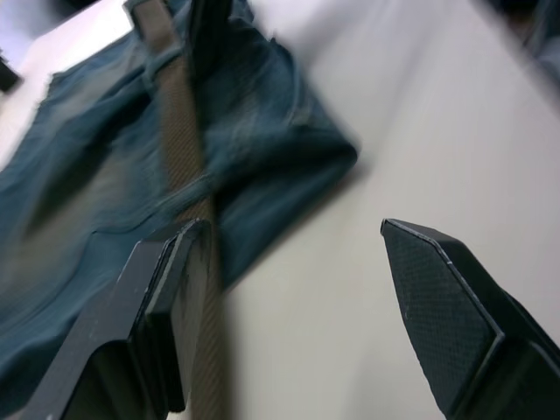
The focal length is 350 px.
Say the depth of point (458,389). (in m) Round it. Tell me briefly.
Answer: The distance from the camera to point (458,389) is 0.06 m.
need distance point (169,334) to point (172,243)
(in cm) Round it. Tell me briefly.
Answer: Going straight from point (169,334) to point (172,243) covers 2 cm.
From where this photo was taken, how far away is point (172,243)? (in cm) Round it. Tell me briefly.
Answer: In this image, the depth of point (172,243) is roughly 7 cm.
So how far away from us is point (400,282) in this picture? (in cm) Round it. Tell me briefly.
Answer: From the viewpoint of this photo, point (400,282) is 9 cm away.
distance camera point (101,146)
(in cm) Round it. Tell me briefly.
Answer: The camera is separated from point (101,146) by 35 cm.
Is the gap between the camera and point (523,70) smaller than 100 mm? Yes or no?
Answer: no
